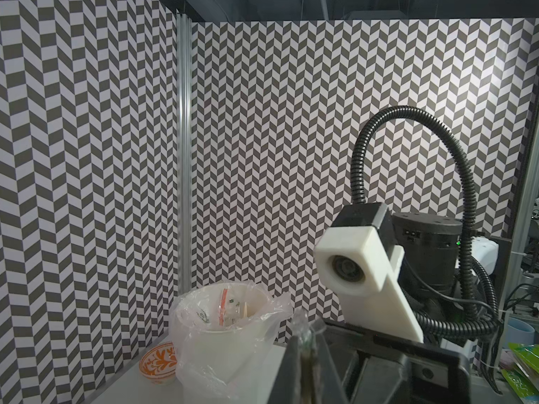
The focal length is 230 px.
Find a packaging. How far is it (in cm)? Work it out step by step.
Location: (220, 367)
Edges: (170, 340), (273, 341)
Apparent span = sqrt((273 - 170)**2 + (341 - 340)**2) = 103 px
Physical span ~ 18.9 cm
Depth = focal length * physical span / apparent span = 230 * 18.9 / 103 = 42.2 cm
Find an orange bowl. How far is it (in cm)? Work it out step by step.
Location: (159, 362)
Edges: (154, 347), (161, 383)
Apparent span = sqrt((161 - 154)**2 + (383 - 347)**2) = 37 px
Physical span ~ 8.5 cm
Depth = focal length * physical span / apparent span = 230 * 8.5 / 37 = 52.8 cm
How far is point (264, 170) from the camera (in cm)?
72.9
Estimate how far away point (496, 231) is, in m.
0.639
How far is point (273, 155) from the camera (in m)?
0.718
